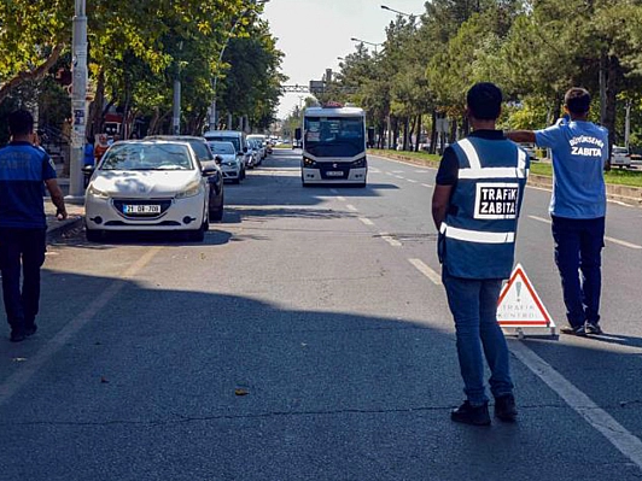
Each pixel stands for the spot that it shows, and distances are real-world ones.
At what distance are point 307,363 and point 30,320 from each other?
2514 millimetres

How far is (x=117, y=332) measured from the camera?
9.47m

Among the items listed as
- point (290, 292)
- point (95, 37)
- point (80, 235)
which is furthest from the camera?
point (95, 37)

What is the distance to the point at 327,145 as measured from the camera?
38.5 meters

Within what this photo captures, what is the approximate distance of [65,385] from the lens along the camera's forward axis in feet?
24.4

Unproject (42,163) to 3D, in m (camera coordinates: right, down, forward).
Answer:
(-2.22, -0.62, 9.31)

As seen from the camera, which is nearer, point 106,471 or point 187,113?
point 106,471

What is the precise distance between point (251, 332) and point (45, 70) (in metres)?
19.2

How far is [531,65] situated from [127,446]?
43969mm

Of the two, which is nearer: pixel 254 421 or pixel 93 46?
pixel 254 421

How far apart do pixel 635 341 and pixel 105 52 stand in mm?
22275

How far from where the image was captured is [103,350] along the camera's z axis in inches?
341

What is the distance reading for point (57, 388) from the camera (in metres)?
7.32

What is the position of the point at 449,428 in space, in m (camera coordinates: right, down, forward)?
(0.70, 1.03, 6.35)

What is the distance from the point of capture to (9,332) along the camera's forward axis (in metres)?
9.44

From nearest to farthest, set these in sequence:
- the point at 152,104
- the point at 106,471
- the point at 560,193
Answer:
the point at 106,471, the point at 560,193, the point at 152,104

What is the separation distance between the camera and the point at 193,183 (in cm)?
1773

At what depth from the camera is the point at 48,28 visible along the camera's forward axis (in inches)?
1021

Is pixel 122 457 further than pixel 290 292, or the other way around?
pixel 290 292

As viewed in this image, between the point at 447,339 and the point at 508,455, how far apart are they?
3.30m

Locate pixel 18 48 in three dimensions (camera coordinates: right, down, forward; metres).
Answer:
(-6.65, -4.22, 25.60)

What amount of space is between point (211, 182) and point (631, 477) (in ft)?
54.3

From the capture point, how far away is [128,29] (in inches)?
1075
